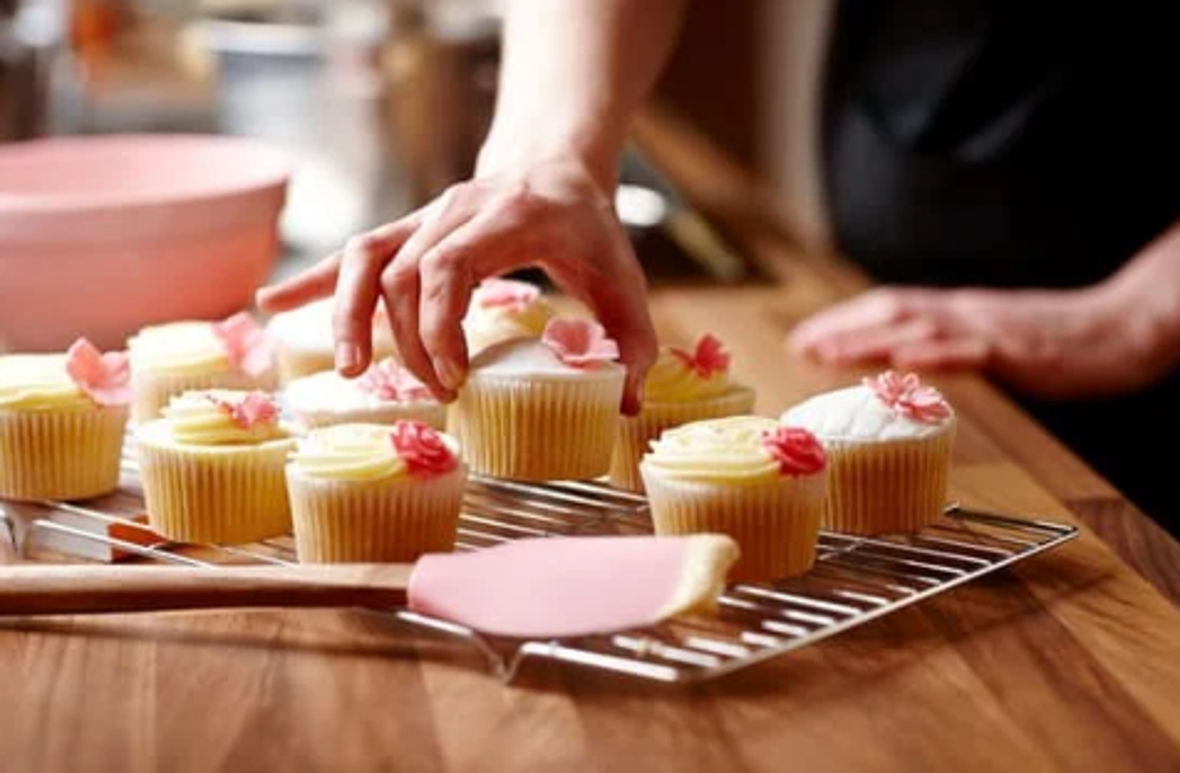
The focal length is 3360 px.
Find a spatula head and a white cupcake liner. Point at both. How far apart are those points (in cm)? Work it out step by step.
Spatula head: at (573, 583), depth ≈ 115.1 cm
White cupcake liner: at (744, 519), depth ≈ 123.8 cm
Gap in the image plane ≈ 6.5 cm
Depth gap = 123.8 − 115.1 = 8.7 cm
Total distance = √(gap in the image plane² + depth gap²) = √(6.5² + 8.7²) = 10.9 cm
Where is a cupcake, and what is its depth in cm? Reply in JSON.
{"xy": [742, 489], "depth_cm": 124.6}
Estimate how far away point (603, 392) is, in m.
1.36
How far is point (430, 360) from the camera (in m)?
1.33
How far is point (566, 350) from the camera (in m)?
1.38
